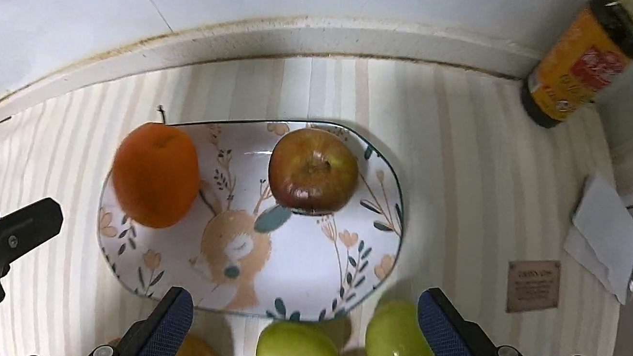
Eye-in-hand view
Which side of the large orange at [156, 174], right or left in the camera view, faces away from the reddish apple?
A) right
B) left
B) left
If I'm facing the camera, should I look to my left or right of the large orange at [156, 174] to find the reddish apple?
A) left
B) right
A) left
